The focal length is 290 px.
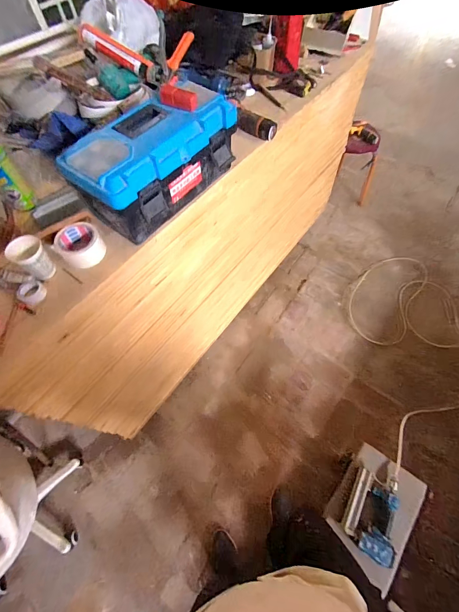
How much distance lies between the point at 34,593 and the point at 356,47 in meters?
2.735

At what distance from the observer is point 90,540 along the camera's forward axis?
134.3 cm

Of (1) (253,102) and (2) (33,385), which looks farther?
(1) (253,102)

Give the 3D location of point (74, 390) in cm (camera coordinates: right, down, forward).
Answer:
(-43.3, 23.6, 82.1)

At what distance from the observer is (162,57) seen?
965 millimetres

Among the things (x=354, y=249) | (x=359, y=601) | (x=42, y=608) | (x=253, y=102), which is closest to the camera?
(x=359, y=601)

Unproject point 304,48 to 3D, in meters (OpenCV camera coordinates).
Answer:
(0.308, -1.057, 1.208)

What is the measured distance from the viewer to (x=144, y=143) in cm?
63.5

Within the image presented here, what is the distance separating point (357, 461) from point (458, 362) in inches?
37.64

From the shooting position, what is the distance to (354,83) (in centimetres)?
130.7

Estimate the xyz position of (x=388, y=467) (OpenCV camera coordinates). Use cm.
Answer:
(57.5, 58.3, 106.5)

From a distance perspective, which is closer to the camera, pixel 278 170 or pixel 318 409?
pixel 278 170

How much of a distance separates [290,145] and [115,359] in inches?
38.70

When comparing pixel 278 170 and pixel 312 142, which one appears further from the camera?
pixel 312 142

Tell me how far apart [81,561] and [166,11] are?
8.015ft

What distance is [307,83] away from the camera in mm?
1056

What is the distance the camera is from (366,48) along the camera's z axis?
1.294 meters

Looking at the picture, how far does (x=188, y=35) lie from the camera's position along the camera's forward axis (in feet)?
3.126

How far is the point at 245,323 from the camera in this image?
1.773 m

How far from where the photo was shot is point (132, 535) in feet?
4.397

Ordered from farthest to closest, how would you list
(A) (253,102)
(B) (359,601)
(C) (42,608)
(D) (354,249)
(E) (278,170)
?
(D) (354,249) > (C) (42,608) > (E) (278,170) > (A) (253,102) > (B) (359,601)

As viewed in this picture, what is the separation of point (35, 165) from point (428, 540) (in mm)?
2000

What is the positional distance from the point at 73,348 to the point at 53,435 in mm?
1151
